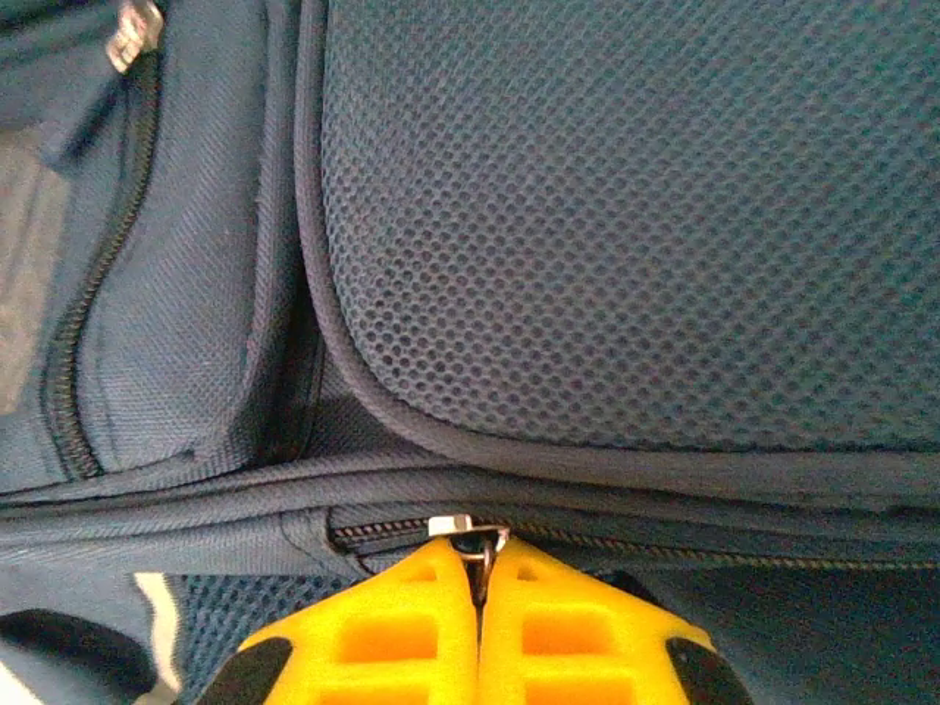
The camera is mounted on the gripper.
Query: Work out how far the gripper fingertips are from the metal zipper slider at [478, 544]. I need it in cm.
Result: 0.9 cm
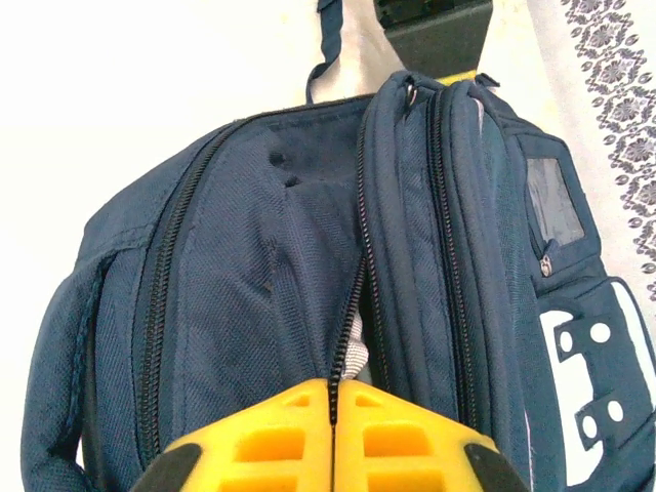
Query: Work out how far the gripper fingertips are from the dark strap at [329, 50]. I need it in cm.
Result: 31.8 cm
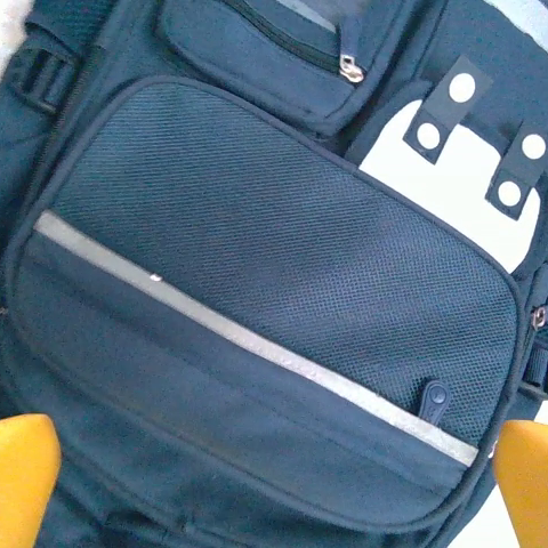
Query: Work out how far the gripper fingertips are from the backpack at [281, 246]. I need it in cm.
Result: 13.2 cm
